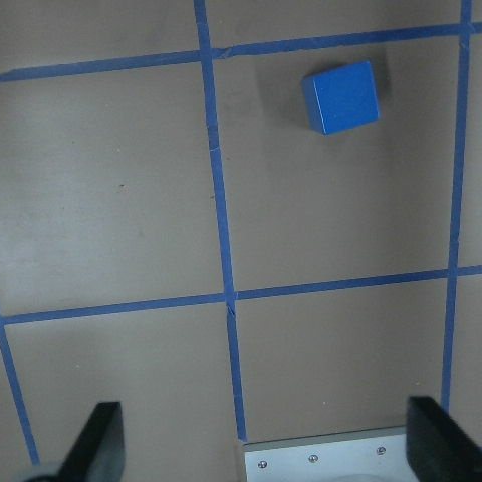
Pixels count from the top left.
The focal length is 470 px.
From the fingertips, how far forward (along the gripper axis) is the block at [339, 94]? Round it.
25 cm

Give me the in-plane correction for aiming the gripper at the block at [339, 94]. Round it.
8 cm to the right; 15 cm up

